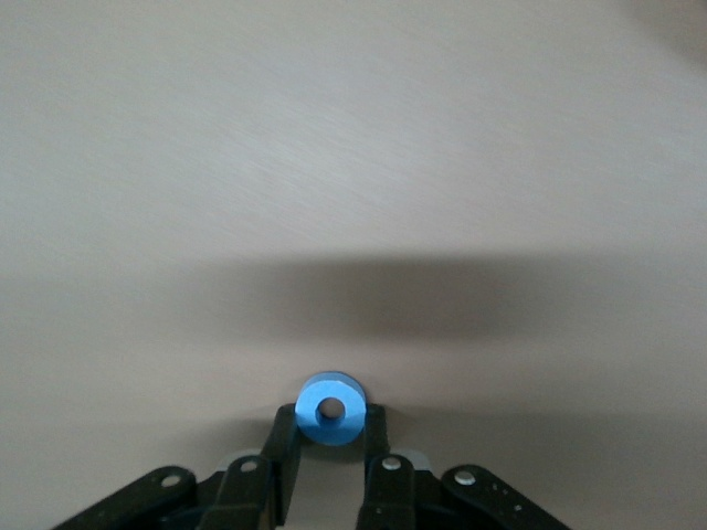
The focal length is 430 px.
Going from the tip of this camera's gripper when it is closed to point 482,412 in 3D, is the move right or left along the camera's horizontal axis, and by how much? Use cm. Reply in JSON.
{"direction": "right", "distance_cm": 5.7}

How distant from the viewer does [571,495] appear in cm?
16.0

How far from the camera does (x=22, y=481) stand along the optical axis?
0.168 metres

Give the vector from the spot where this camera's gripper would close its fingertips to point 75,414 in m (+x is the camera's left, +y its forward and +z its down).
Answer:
(0.099, 0.000, -0.006)

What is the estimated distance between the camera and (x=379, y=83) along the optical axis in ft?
0.482

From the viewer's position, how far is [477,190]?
149 millimetres

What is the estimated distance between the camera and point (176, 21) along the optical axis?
148 mm

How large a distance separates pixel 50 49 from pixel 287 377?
5.70 inches

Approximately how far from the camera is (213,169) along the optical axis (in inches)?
6.00

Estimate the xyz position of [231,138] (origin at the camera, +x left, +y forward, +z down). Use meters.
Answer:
(0.044, 0.151, -0.046)

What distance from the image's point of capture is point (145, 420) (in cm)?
16.4

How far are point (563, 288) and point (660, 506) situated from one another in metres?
0.091

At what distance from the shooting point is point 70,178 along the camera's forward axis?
15.5 cm

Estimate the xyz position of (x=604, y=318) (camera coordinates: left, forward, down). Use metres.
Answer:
(-0.089, 0.152, 0.017)

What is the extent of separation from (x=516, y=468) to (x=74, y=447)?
0.170m

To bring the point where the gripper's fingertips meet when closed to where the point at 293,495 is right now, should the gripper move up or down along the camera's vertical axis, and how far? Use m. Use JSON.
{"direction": "down", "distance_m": 0.025}

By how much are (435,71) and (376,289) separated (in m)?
0.078

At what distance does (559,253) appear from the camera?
15.0 cm

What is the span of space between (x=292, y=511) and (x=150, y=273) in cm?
10.6

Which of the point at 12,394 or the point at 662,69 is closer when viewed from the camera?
the point at 662,69

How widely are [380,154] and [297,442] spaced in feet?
0.346

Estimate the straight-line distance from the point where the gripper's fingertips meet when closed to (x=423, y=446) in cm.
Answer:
3.6

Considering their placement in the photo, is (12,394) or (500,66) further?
(12,394)

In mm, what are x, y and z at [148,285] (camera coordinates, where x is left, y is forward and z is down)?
(77, 158, 6)
